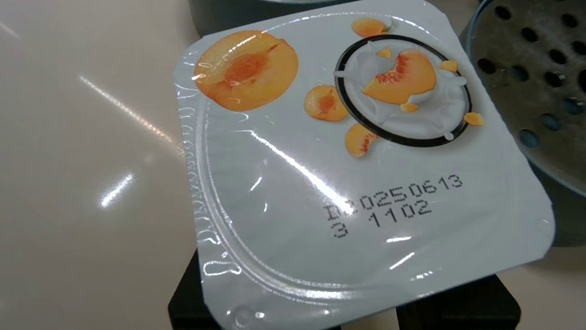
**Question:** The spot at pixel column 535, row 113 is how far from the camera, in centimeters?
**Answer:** Around 13.6 centimeters

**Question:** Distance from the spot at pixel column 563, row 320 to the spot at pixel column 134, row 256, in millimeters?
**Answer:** Around 190 millimeters

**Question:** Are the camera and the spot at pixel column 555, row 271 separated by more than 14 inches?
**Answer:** No

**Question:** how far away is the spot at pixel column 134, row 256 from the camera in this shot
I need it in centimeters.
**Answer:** Around 14.9 centimeters

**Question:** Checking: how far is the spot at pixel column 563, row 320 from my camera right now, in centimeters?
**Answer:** Around 14.8 centimeters

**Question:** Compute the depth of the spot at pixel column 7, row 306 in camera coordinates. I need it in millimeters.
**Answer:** Around 138 millimeters

